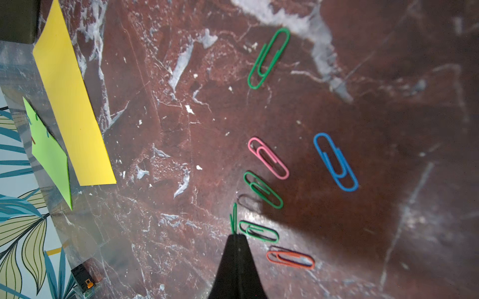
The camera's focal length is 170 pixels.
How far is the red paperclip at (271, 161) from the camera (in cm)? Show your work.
Physical size ~ 2.9 cm
Opposite edges: (249, 139), (287, 177)
Size in the image = sqrt((287 - 249)**2 + (177 - 139)**2) = 54 px
Depth = focal length * physical size / size in the image = 170 * 2.9 / 54 = 9.1 cm
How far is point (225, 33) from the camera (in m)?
0.093
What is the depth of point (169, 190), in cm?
15.4
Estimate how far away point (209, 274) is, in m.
0.150
